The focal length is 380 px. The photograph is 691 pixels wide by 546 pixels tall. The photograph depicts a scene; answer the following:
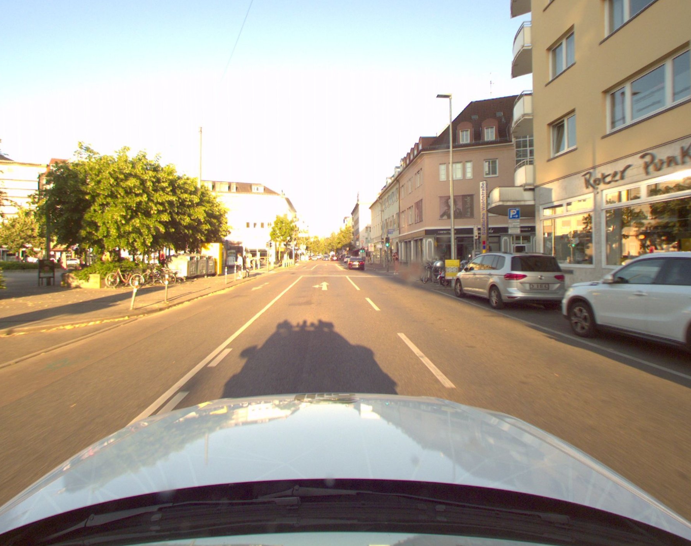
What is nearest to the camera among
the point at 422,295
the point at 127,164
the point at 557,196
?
the point at 422,295

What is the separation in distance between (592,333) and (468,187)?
93.7 ft

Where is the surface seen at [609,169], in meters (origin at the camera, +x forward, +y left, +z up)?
(12.73, -8.55, 3.37)

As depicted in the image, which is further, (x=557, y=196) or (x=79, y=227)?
(x=79, y=227)

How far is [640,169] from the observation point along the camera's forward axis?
37.9ft

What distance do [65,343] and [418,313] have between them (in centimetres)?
783

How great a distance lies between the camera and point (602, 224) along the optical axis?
521 inches

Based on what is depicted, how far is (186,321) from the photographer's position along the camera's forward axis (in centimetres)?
876

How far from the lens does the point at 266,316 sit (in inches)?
364

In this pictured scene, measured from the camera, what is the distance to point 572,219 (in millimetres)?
16871

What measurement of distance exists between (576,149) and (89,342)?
1636cm

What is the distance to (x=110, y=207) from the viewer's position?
1685 centimetres

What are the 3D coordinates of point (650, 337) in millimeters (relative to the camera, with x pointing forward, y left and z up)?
(6012, -4509, -932)

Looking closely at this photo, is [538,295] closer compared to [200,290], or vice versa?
[538,295]

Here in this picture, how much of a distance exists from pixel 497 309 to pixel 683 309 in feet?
17.1

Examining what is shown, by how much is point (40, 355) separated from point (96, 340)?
1.07 metres

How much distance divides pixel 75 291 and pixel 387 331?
14.3 meters

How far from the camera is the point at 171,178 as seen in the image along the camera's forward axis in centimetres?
2109

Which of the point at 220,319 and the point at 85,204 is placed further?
the point at 85,204

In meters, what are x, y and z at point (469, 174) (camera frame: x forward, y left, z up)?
(40.04, -12.82, 10.26)

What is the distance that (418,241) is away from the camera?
4084 centimetres

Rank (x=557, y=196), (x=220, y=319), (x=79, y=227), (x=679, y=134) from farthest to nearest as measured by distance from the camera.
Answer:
(x=79, y=227), (x=557, y=196), (x=679, y=134), (x=220, y=319)

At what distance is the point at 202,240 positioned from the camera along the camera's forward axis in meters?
27.1
